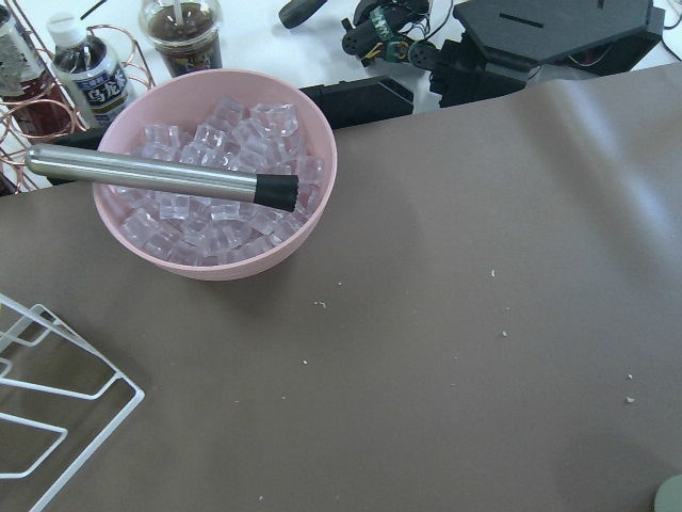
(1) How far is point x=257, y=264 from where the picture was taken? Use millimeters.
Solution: roughly 387 millimeters
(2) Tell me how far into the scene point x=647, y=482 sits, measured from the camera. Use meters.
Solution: roughly 0.400 meters
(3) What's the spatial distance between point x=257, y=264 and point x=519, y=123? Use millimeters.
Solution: roughly 346 millimeters
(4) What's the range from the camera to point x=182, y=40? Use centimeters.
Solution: roughly 57.3 centimeters
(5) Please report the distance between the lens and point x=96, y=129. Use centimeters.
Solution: roughly 49.4 centimeters
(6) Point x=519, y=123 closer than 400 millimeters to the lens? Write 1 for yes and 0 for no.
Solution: 0
